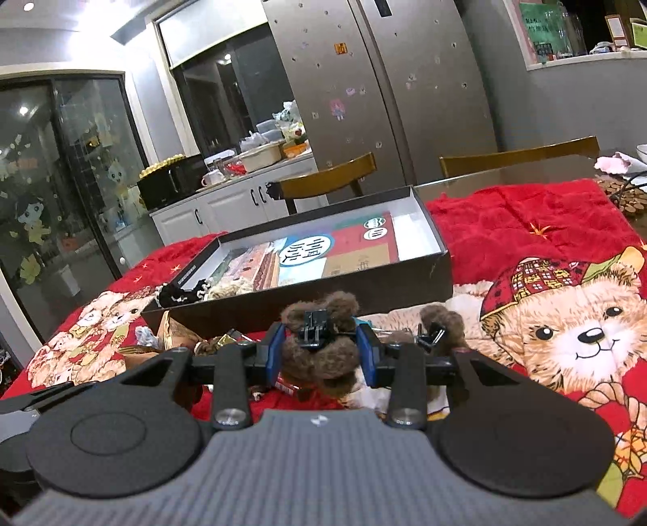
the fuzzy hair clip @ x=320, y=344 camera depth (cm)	13
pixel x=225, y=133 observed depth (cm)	221
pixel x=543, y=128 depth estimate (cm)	88
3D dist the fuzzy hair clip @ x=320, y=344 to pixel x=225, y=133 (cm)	245
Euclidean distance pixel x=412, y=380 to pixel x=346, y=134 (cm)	140
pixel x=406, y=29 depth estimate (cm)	107
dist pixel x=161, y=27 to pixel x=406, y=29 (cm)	209
